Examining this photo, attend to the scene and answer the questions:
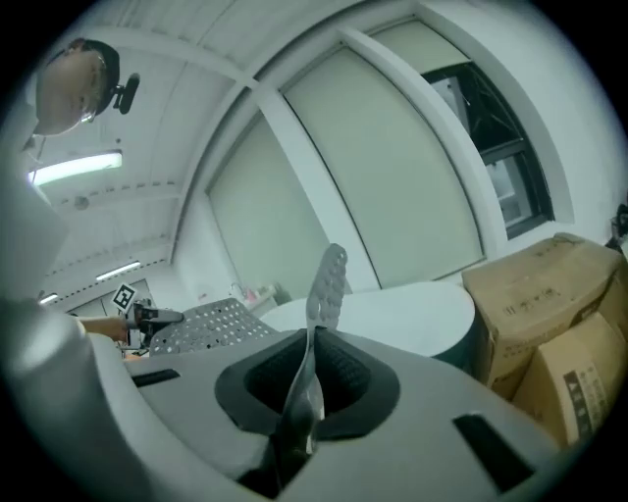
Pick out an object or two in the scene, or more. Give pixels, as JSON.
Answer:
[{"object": "mat", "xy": [212, 326]}]

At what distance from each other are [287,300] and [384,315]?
1219 mm

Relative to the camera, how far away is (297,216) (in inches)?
54.38

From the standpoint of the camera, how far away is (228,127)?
4.230ft

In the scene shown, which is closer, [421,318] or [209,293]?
[421,318]

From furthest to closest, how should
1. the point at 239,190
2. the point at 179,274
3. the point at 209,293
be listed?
the point at 179,274 > the point at 209,293 > the point at 239,190

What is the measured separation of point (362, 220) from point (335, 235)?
0.838 feet

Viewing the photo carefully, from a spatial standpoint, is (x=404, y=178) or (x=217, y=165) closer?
(x=404, y=178)

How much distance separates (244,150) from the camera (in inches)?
58.89

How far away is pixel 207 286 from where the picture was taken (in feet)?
8.207

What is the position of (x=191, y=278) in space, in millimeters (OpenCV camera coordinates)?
(-2923, 651, 2933)

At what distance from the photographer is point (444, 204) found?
2.680ft

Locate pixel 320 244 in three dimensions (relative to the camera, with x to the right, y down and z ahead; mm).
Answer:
(56, -65, 1343)

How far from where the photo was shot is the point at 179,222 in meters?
2.471

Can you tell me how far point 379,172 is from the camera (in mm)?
974

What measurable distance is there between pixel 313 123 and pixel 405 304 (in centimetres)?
157.4

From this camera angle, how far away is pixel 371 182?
1.022m

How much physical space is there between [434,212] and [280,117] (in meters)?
1.513
